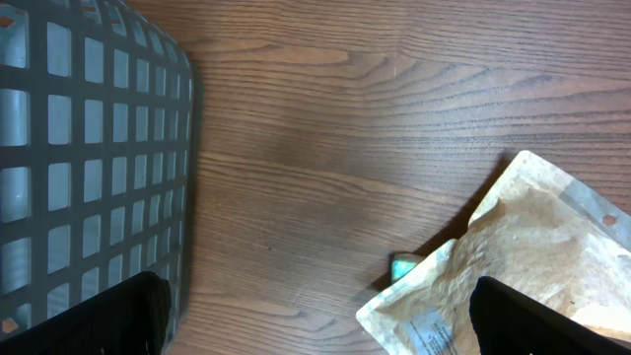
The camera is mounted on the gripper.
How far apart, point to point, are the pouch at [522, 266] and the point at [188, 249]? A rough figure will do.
32 cm
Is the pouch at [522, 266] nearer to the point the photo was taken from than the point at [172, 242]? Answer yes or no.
yes
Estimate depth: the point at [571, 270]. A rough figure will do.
21 cm
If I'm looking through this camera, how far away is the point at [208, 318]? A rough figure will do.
39 cm
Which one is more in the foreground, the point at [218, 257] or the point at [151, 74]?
the point at [151, 74]
